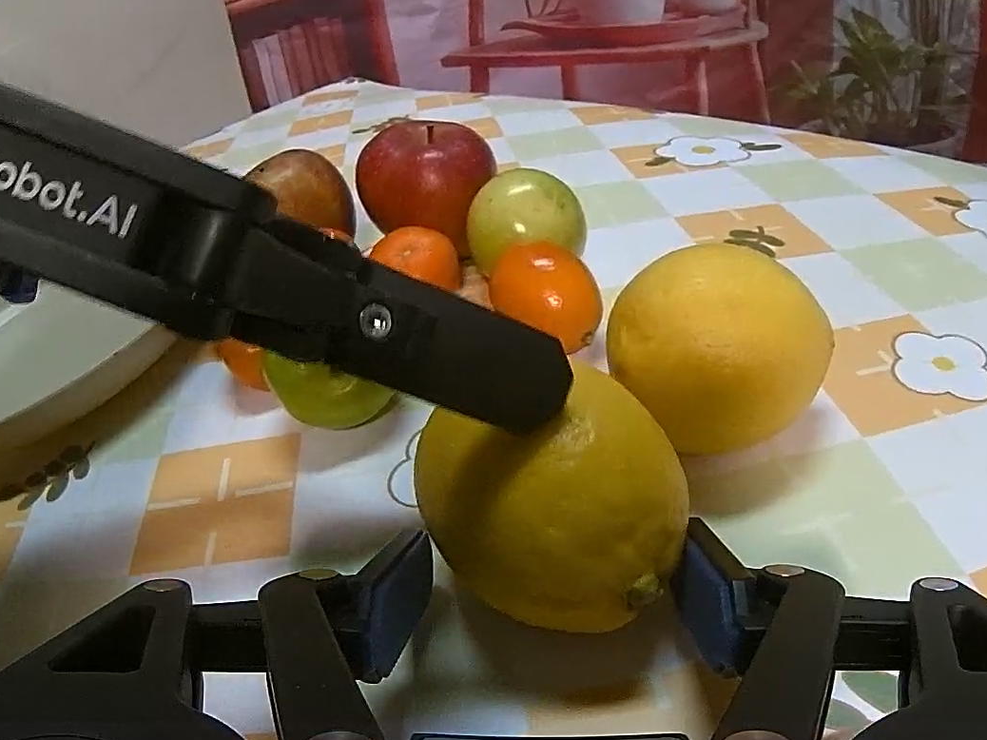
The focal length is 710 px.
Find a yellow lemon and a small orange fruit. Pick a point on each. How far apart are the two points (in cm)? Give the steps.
Yellow lemon: at (563, 527), depth ≈ 12.0 cm
Small orange fruit: at (420, 253), depth ≈ 27.8 cm
Gap in the image plane ≈ 9.2 cm
Depth gap = 27.8 − 12.0 = 15.8 cm
Straight-line distance = √(gap in the image plane² + depth gap²) = √(9.2² + 15.8²) = 18.3 cm
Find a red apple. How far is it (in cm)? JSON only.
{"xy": [420, 171], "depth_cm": 29.5}
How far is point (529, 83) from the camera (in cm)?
97.1
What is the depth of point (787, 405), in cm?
18.2
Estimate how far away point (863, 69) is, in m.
1.008
